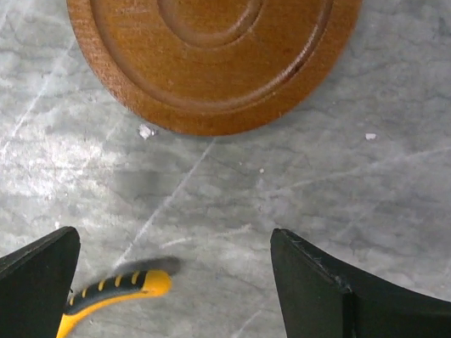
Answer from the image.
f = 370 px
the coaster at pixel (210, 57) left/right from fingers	Right: 14 millimetres.
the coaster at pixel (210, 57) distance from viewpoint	145 millimetres.
